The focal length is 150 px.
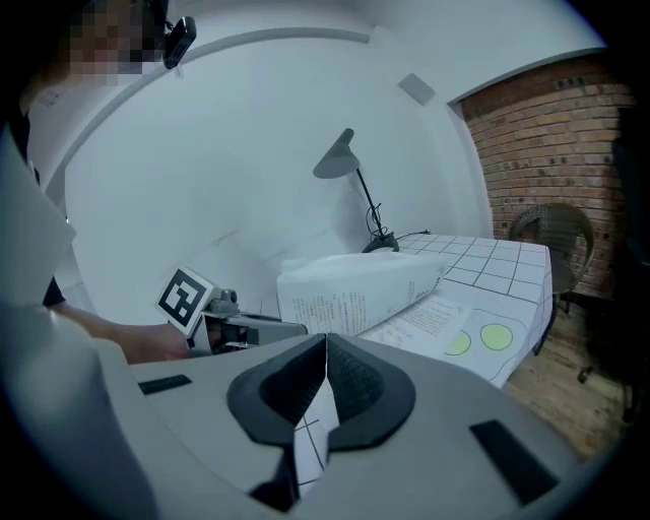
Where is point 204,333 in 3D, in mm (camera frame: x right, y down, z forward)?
(-133, 82, 132)

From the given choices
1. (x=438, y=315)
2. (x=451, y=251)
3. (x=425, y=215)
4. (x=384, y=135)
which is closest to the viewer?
(x=438, y=315)

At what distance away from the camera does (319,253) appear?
0.65 m

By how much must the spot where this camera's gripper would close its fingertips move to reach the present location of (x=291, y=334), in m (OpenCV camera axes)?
(-0.038, 0.043, 0.075)

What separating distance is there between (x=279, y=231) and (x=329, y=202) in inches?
9.50

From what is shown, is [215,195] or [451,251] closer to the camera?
[451,251]

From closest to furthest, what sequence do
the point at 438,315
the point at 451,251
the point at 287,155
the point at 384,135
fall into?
the point at 438,315
the point at 451,251
the point at 287,155
the point at 384,135

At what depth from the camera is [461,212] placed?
0.88m

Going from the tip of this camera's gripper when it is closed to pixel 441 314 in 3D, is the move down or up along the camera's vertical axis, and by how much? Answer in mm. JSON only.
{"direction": "down", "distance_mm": 37}

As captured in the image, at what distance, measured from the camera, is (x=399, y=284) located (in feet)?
0.78

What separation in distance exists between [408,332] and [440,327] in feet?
0.16

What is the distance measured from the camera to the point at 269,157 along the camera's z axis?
53.5cm

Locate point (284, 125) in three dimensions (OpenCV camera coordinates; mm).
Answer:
(-181, -575, 526)

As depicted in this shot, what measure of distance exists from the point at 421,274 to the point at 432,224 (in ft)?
2.62

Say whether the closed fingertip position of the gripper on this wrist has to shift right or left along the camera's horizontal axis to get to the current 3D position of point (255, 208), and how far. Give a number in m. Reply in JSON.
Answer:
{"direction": "left", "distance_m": 0.271}

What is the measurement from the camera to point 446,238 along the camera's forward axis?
1.470 feet

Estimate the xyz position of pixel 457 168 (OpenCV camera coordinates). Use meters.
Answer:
(0.883, -0.615, 0.761)

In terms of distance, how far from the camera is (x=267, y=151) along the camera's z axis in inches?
20.77

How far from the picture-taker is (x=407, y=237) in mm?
601

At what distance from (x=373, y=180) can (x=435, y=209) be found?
1.607ft

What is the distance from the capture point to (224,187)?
0.50 meters

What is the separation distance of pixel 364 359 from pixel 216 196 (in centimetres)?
68.5

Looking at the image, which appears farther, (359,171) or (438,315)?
(359,171)

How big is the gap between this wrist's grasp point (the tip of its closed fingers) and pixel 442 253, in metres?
0.44

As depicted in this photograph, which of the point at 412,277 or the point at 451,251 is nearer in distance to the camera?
the point at 412,277

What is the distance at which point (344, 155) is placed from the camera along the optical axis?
381mm

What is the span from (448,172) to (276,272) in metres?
1.25
